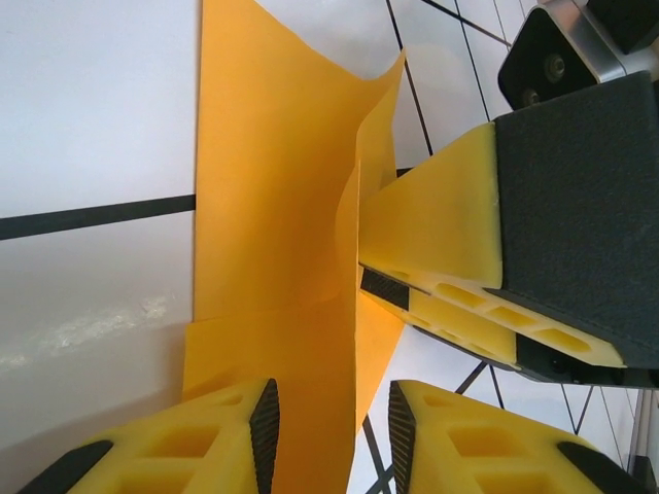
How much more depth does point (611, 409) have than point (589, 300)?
30.0 cm.

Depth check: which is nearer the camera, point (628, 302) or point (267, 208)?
Point (628, 302).

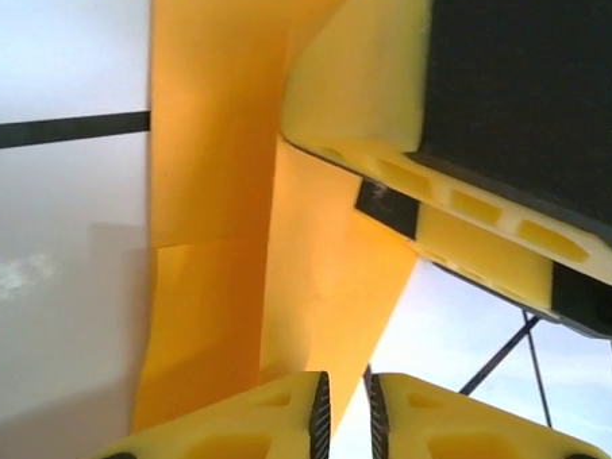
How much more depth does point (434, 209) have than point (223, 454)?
6.6 cm.

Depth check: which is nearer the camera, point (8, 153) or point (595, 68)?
Point (595, 68).

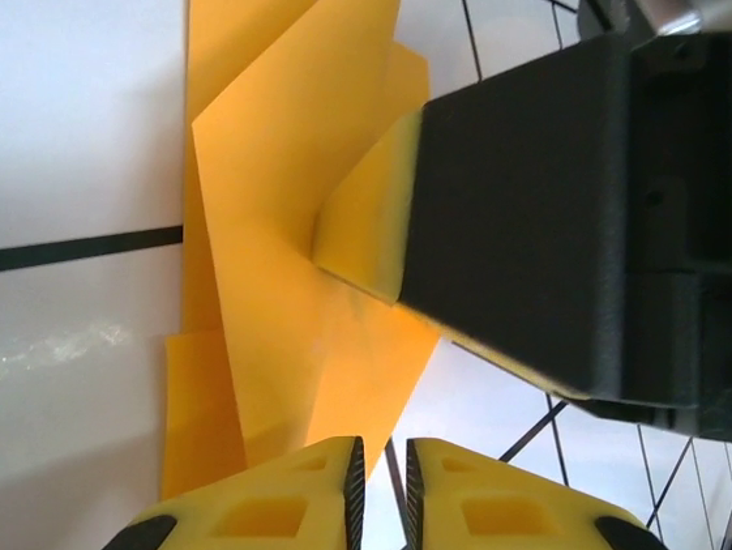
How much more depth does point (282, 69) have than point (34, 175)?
3.7 cm.

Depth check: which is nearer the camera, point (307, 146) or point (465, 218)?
Point (465, 218).

